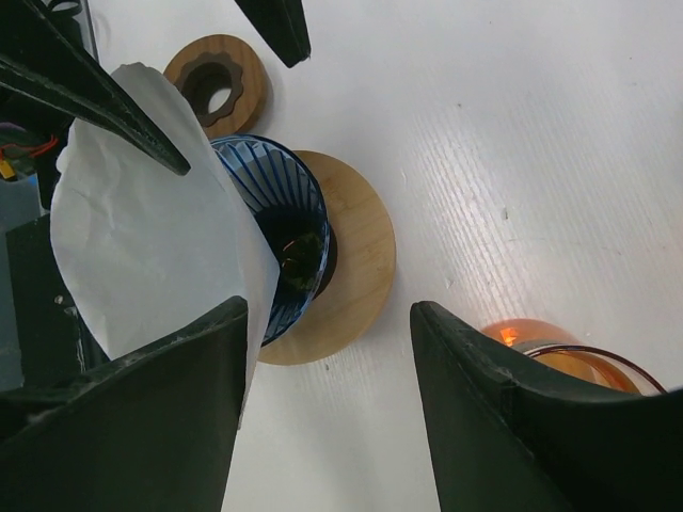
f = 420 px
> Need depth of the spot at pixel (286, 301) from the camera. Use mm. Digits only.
221
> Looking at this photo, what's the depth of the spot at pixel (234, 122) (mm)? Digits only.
333
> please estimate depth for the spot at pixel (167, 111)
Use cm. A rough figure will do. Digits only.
15
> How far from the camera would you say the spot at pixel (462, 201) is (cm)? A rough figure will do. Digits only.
30
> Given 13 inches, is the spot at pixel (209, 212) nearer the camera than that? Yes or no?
yes
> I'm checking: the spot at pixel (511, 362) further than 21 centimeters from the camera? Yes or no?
no
